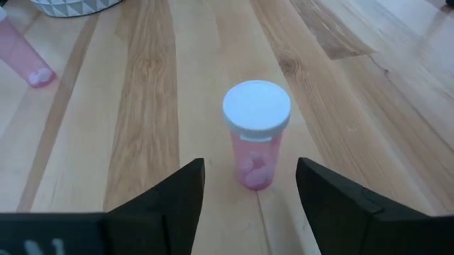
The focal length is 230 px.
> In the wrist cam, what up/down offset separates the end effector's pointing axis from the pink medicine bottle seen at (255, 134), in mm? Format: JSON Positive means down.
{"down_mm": -23}
